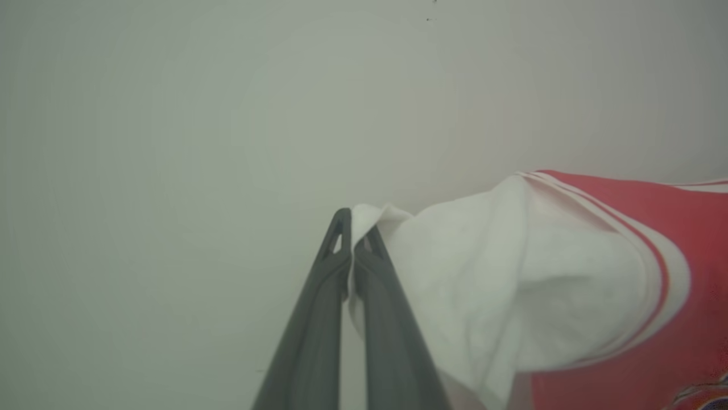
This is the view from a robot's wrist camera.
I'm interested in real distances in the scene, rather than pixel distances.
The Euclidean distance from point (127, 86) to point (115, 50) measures 1 in.
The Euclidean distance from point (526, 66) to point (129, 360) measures 20 in.
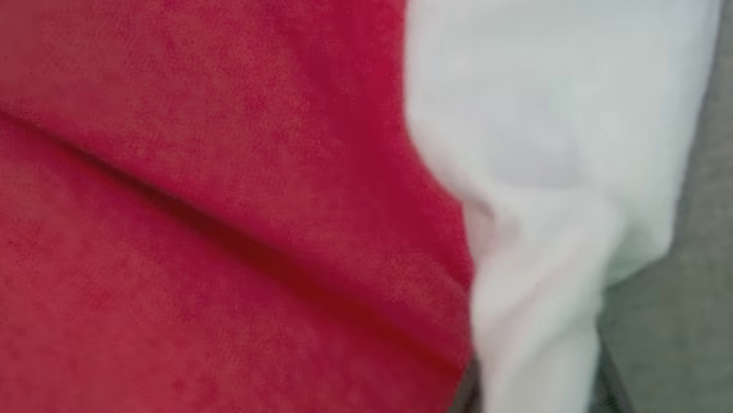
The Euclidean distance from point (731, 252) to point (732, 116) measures 1 in.
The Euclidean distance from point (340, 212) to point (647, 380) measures 2 in.
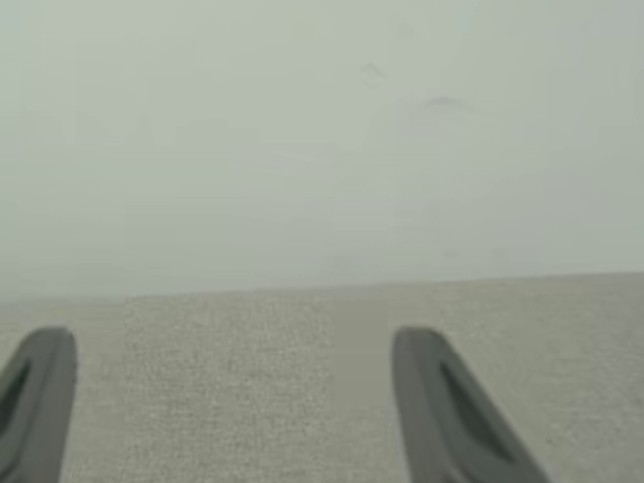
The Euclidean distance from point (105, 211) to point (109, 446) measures 13 in.
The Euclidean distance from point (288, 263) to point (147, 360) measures 10 in.
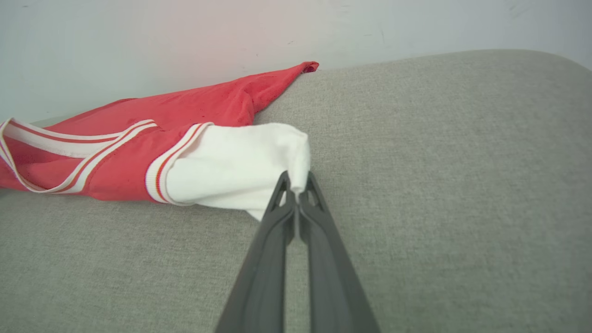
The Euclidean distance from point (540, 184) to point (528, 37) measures 16 in.
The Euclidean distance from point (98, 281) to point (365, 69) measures 12 in.
